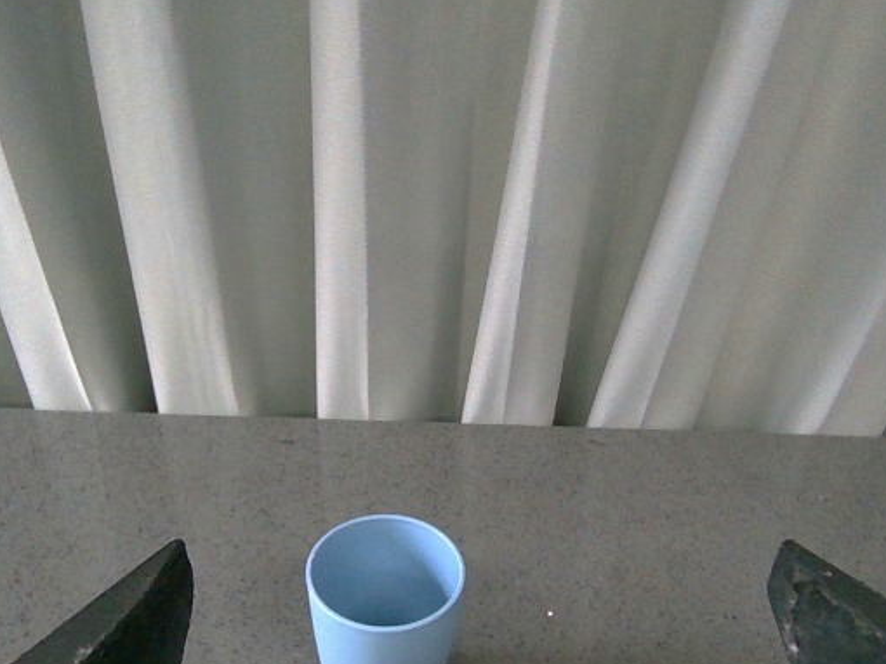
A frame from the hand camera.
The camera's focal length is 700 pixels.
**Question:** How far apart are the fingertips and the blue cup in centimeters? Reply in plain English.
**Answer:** The gap is 29.8 cm.

